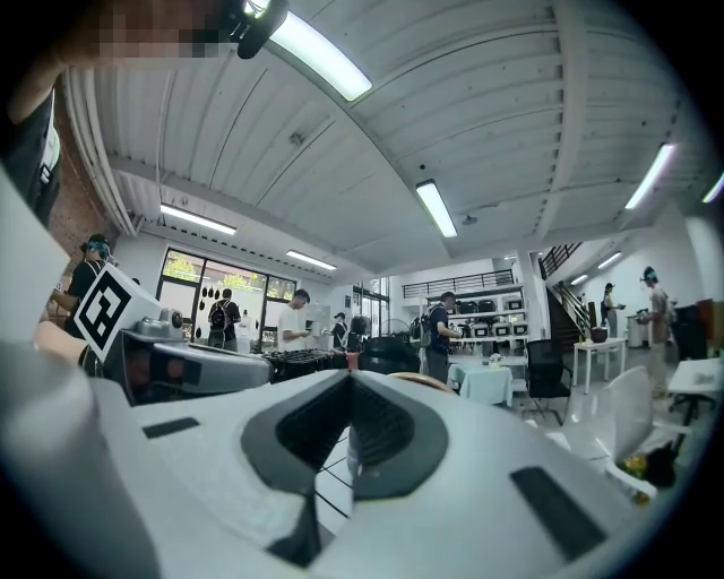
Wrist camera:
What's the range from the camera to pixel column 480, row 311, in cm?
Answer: 261.1 cm.
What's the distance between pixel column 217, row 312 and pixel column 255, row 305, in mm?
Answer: Close to 1488 mm.
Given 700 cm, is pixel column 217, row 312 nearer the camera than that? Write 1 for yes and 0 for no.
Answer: 1
